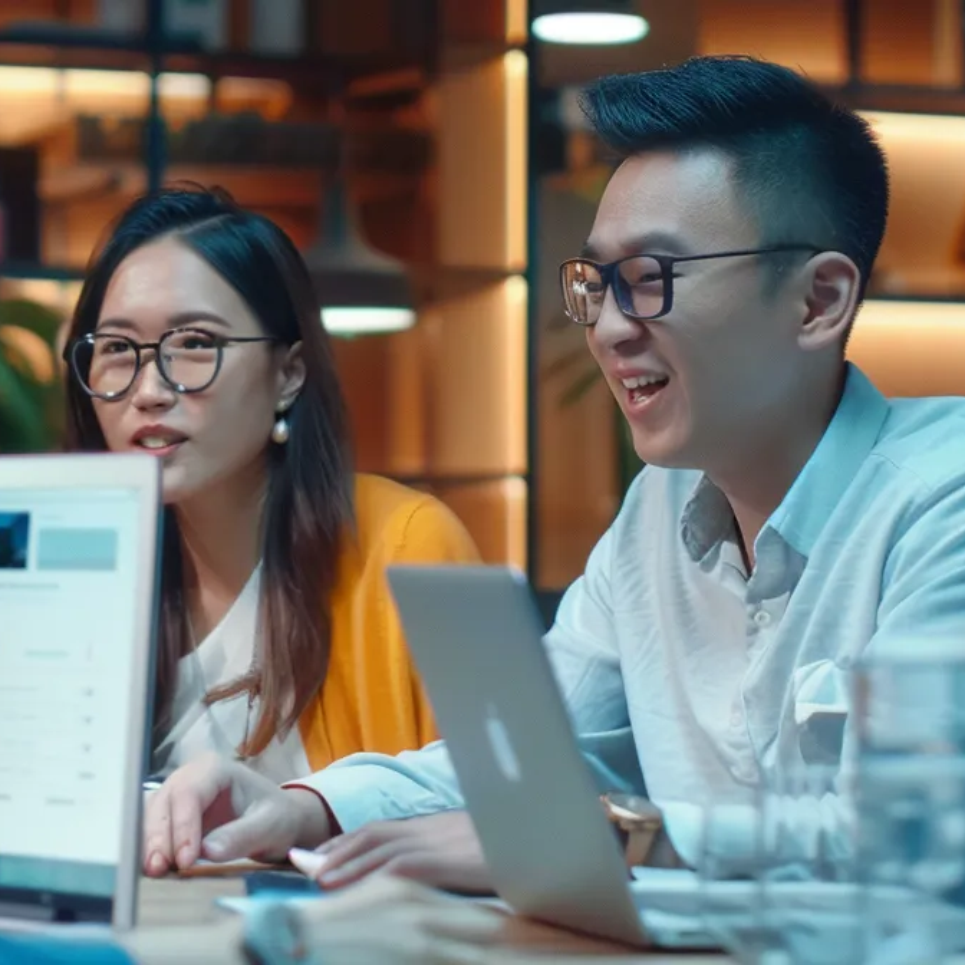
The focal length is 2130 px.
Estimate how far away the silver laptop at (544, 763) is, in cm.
132.8
